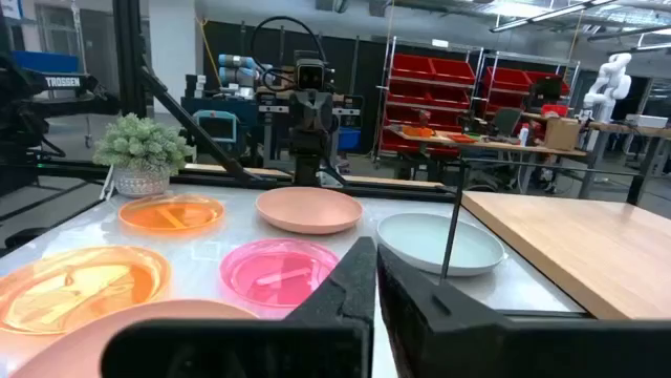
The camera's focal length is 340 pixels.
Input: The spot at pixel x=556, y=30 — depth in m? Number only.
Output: 4.6
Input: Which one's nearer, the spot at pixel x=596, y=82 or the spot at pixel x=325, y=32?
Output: spot at pixel x=596, y=82
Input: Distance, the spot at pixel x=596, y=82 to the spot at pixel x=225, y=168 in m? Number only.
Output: 3.6
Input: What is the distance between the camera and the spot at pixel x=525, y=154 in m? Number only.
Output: 3.4
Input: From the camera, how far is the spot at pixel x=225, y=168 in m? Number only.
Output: 0.7
